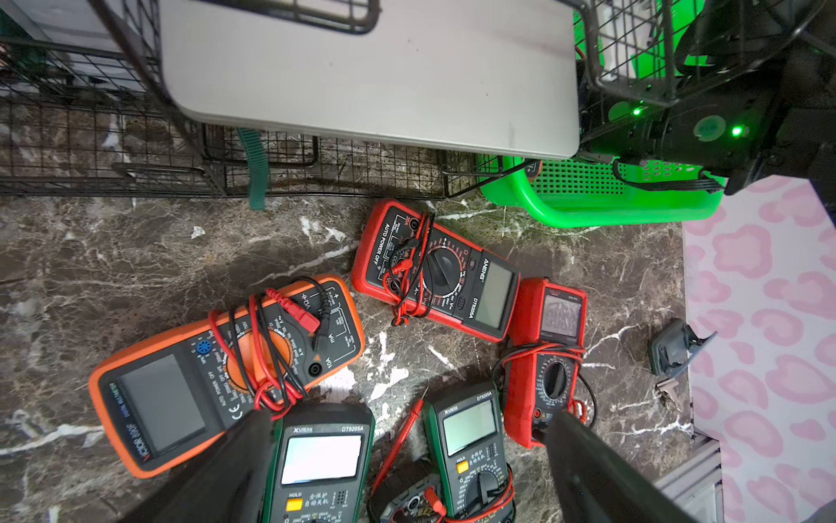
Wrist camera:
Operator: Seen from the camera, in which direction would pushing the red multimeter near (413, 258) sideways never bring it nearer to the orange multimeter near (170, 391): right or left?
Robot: Right
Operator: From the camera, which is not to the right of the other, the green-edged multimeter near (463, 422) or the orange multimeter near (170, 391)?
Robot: The orange multimeter
